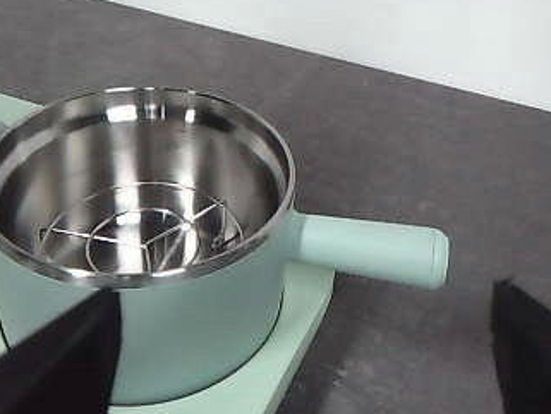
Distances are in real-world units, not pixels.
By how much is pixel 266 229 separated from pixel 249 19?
0.50 meters

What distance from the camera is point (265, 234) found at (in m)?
0.37

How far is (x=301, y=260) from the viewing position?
40.7cm

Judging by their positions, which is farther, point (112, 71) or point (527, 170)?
point (112, 71)

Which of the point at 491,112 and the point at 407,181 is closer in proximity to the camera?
the point at 407,181

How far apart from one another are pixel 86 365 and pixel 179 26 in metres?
0.76

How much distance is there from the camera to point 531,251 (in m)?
0.58

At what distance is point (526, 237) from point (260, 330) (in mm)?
270

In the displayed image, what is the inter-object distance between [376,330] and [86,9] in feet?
1.74

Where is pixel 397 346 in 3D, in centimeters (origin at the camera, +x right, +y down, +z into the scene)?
(7.8, 8.8, 50.3)

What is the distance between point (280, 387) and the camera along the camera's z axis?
41.2cm

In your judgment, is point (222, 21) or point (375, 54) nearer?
point (375, 54)

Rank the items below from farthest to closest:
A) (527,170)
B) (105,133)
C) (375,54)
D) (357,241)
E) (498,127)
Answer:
(375,54) > (498,127) > (527,170) > (105,133) > (357,241)

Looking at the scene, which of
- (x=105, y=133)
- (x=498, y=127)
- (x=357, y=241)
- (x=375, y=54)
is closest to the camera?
(x=357, y=241)

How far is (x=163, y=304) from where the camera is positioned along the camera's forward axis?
350 mm

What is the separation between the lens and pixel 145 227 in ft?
1.48

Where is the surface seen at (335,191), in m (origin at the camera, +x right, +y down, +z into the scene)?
(0.048, -0.012, 0.622)

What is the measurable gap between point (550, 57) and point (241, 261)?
18.78 inches

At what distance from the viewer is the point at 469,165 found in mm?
660

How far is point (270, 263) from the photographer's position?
0.38 meters

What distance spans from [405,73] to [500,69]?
9.5cm

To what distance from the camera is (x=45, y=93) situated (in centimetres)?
71.1

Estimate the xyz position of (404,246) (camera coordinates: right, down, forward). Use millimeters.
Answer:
(65, 20, 395)
